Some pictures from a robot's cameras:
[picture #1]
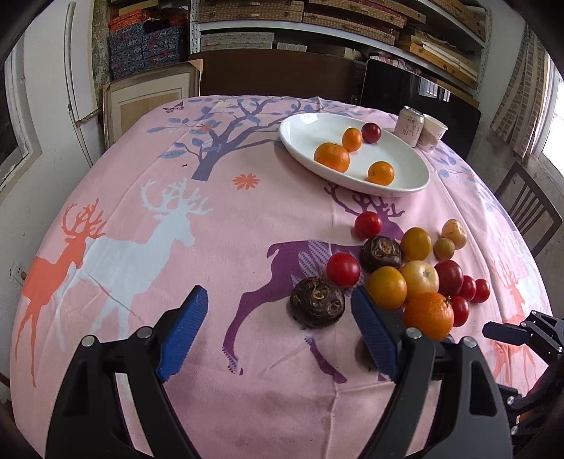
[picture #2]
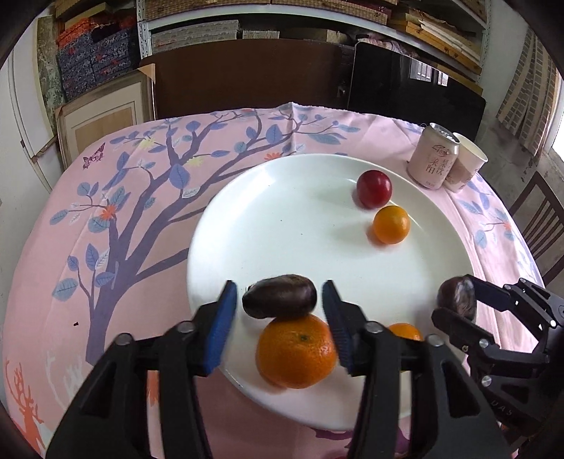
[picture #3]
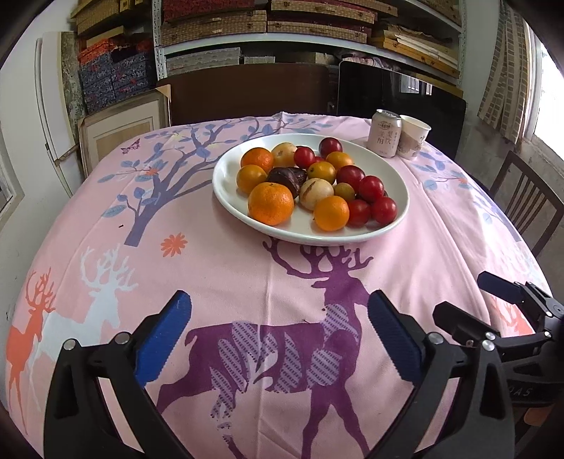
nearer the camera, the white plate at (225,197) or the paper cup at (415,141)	The white plate.
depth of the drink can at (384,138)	0.355 m.
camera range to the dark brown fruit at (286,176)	0.230 m.
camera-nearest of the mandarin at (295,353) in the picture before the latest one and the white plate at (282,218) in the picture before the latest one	The mandarin.
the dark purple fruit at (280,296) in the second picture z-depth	0.102 m.
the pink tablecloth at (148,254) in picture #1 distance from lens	0.178 m.
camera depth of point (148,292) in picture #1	0.155 m.
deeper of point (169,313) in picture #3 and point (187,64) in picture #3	Point (187,64) in picture #3.
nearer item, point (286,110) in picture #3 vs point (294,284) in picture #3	Point (294,284) in picture #3.
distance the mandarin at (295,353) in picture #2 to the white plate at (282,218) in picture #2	0.130 m.
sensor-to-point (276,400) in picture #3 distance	0.120 m.
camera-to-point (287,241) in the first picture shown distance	0.207 m.
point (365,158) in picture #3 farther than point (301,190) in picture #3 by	0.079 m.
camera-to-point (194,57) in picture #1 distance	0.795 m.
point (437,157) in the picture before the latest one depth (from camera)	0.226 m.
